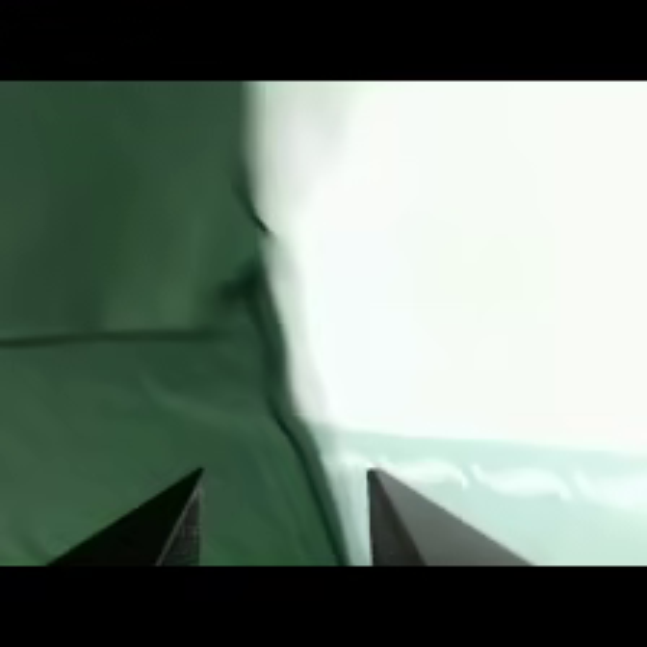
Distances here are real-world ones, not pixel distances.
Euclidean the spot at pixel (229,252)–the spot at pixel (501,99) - 11.0 centimetres
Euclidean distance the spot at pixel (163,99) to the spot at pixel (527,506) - 20.7 centimetres
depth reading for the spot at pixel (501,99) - 19.1 centimetres
